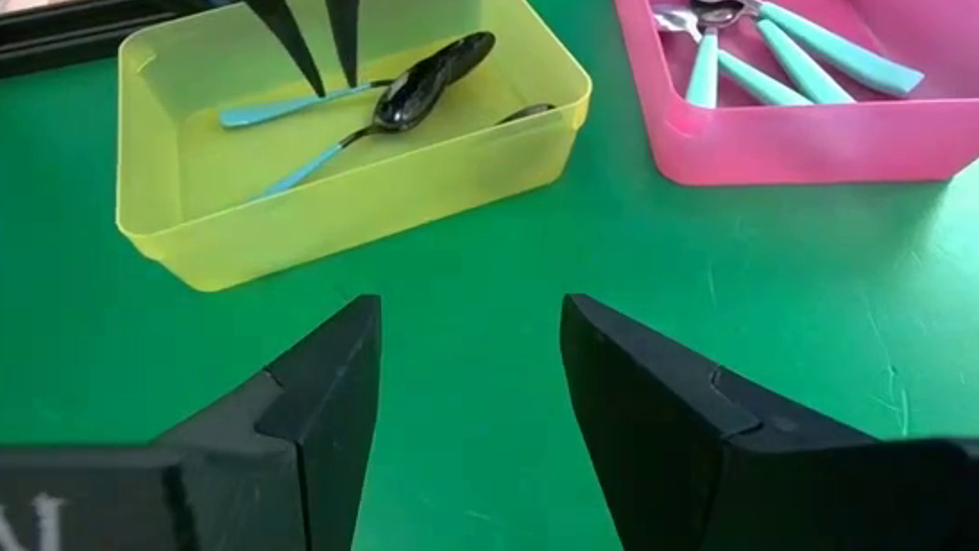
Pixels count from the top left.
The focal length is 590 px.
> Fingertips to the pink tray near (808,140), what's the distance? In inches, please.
roughly 10.8 inches
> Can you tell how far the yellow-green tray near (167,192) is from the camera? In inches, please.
roughly 13.9 inches
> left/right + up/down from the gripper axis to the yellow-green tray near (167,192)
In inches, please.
left 6.7 inches, down 2.0 inches
